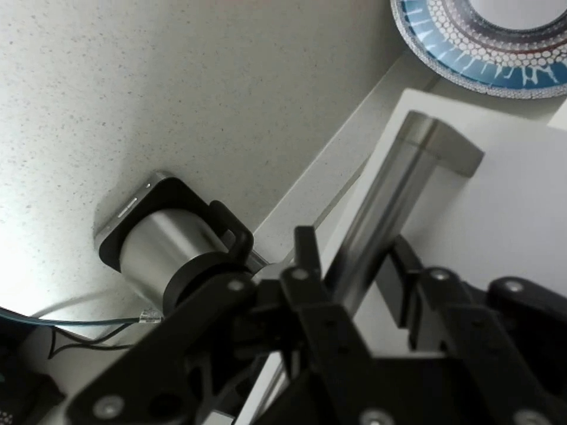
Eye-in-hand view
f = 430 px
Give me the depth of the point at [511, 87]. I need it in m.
0.724 meters

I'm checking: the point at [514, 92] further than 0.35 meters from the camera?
yes

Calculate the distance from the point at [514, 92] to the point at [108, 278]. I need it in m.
0.730 meters

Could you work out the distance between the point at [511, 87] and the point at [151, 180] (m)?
0.599 meters

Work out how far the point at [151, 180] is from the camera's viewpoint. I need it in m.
0.667 meters

